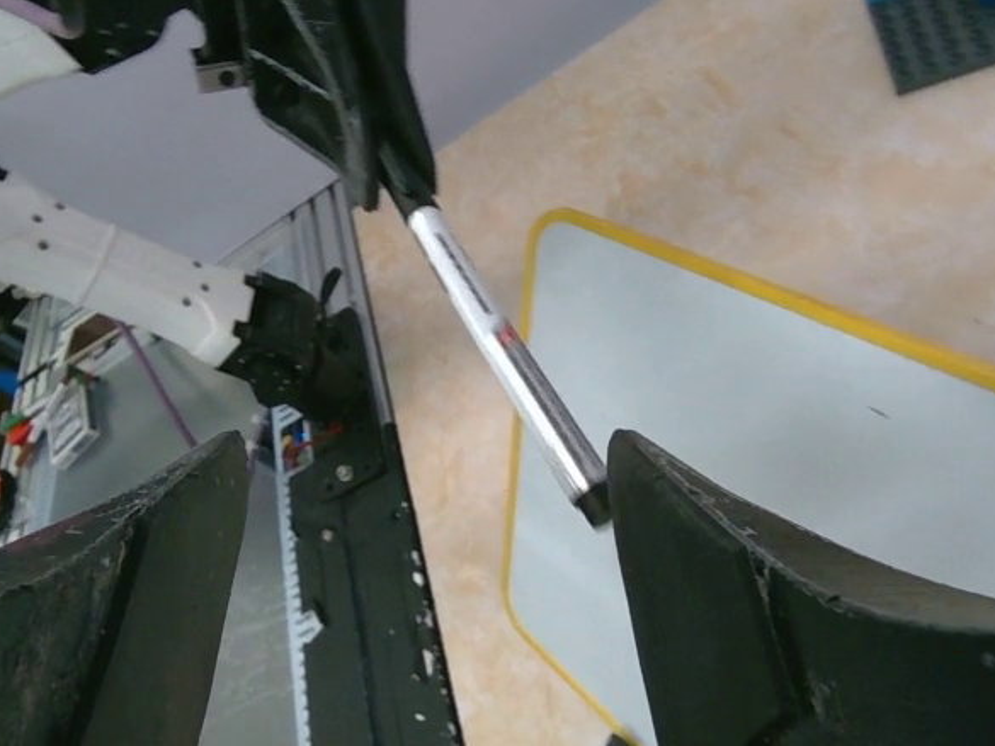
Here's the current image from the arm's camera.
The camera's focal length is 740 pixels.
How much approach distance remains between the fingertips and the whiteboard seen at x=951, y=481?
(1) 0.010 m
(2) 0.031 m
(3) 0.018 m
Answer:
2
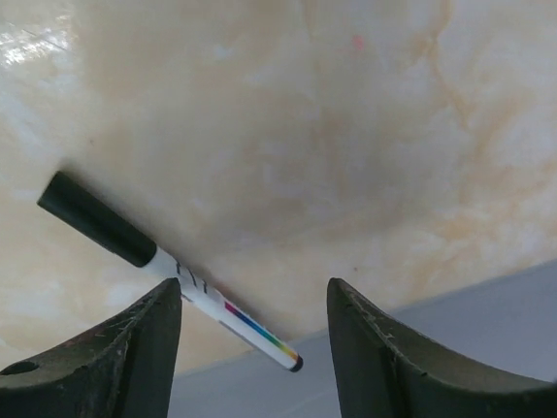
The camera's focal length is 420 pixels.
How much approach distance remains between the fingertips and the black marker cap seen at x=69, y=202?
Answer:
0.013 m
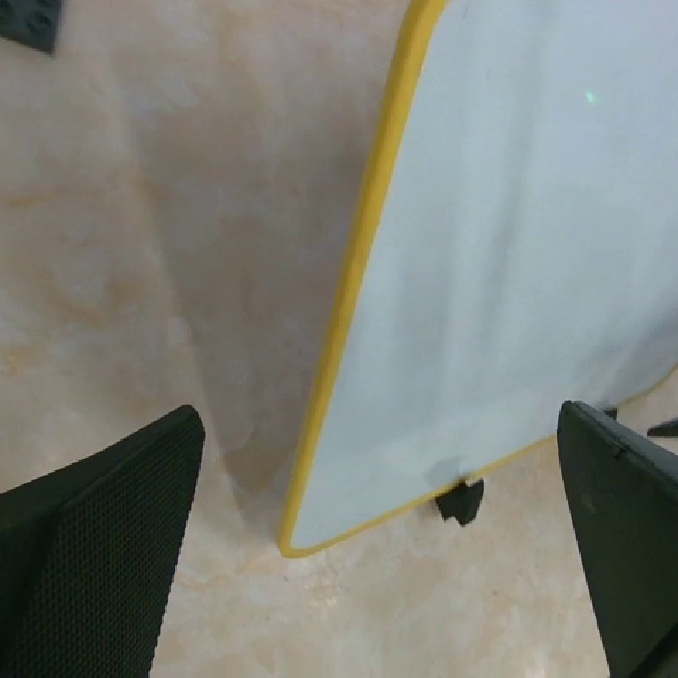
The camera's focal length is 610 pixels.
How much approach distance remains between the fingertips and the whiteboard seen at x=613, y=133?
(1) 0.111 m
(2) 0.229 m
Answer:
1
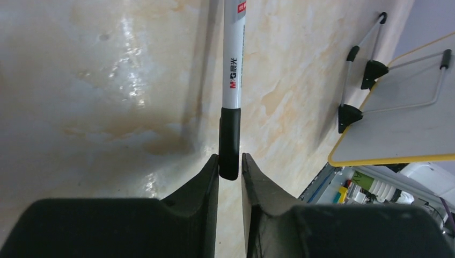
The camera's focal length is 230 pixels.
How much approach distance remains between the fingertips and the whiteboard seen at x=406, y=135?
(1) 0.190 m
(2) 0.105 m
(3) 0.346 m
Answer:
2
